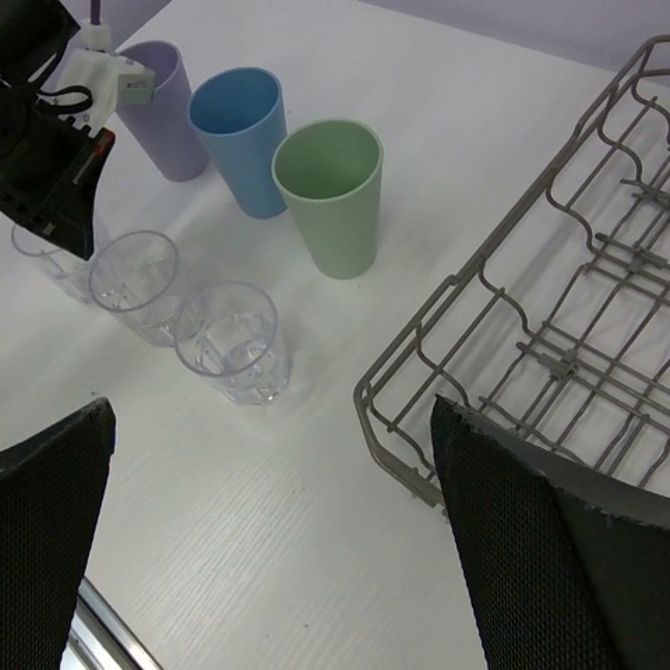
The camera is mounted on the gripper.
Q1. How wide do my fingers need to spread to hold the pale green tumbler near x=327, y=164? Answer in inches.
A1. about 2.9 in

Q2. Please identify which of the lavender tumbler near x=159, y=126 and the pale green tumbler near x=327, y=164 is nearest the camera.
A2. the pale green tumbler

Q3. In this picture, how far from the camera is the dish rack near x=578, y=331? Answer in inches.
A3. about 17.4 in

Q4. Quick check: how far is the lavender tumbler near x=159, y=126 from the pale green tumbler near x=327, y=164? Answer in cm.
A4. about 18.8 cm

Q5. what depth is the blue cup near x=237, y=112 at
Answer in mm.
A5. about 528 mm

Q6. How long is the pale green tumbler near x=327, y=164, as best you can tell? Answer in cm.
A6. about 13.7 cm

